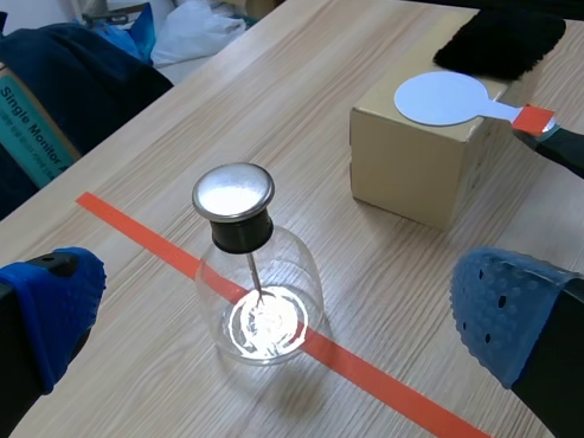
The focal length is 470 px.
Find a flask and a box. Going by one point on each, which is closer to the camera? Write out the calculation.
Flask: at (257, 277), depth ≈ 31.2 cm
Box: at (416, 171), depth ≈ 38.2 cm
Compare the depths: 31.2 < 38.2
Answer: flask
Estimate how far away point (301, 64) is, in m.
0.632
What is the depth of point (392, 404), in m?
0.328
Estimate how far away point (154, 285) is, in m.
0.442
